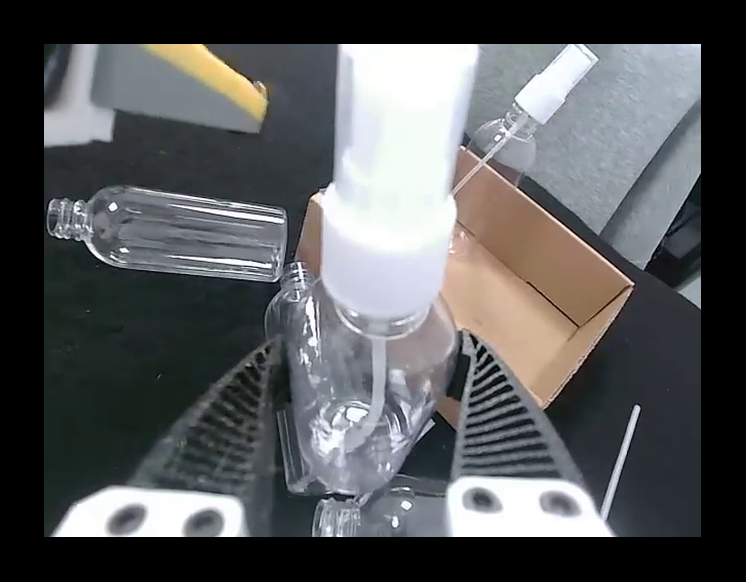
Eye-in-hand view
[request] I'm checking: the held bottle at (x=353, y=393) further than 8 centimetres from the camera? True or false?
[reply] True.
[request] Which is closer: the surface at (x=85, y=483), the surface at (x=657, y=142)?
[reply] The surface at (x=85, y=483).
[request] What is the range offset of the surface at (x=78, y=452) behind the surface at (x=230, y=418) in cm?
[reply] 9.1 centimetres.
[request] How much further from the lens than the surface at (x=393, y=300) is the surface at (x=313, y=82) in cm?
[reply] 34.6 centimetres.
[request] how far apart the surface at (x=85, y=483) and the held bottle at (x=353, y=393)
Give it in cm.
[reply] 13.8 centimetres.
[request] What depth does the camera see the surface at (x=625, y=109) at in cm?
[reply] 42.5 centimetres.
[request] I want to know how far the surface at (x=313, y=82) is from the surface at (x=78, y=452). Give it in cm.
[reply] 36.7 centimetres.
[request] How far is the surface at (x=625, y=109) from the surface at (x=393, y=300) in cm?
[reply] 43.2 centimetres.
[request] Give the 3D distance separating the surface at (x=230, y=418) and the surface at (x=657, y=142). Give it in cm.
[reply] 46.7 centimetres.
